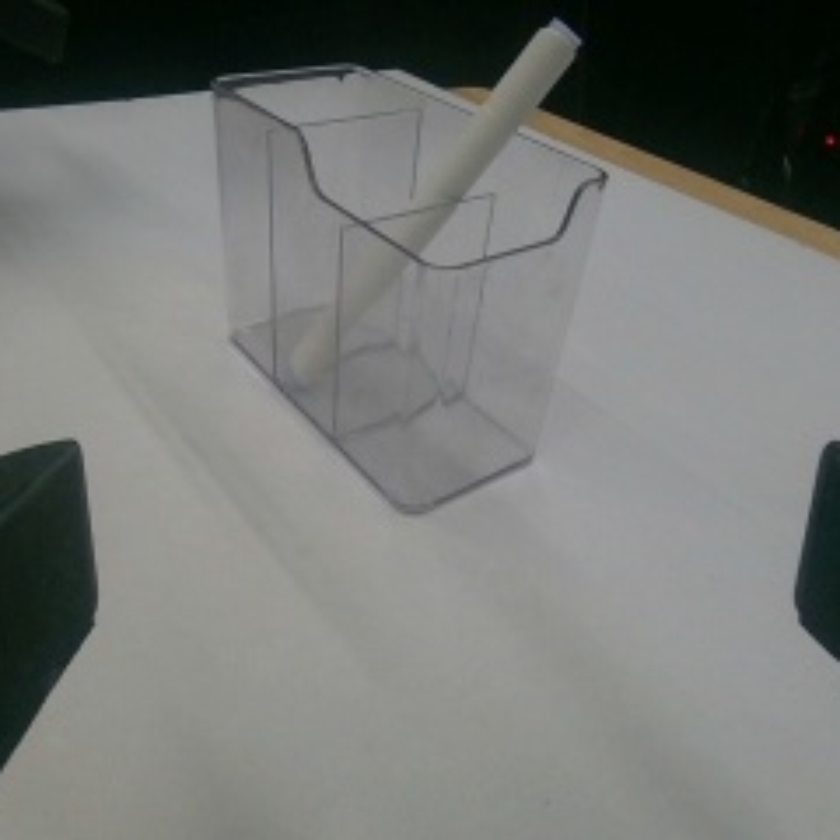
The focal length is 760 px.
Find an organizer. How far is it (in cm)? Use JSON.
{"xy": [411, 365], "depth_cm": 20.8}
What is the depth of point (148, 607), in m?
0.206
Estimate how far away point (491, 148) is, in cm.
23.6
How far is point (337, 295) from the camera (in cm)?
22.8
